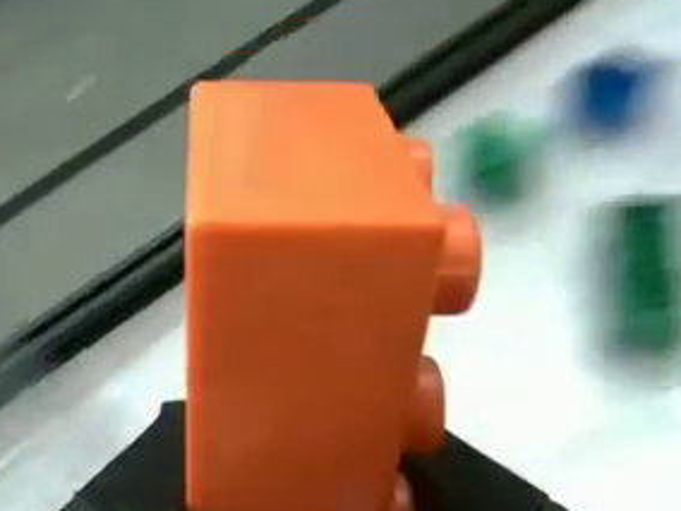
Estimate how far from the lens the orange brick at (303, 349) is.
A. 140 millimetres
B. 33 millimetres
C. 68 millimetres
C
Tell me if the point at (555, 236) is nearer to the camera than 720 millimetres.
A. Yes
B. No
A
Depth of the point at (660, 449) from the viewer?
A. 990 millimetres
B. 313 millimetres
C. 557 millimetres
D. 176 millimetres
B
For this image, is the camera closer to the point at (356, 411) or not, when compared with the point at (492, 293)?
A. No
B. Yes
B
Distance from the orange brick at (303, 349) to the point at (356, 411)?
9 millimetres
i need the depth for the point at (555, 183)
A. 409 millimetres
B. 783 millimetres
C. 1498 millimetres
A
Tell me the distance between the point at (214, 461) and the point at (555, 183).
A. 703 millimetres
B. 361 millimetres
B
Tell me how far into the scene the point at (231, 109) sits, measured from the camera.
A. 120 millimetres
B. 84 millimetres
B
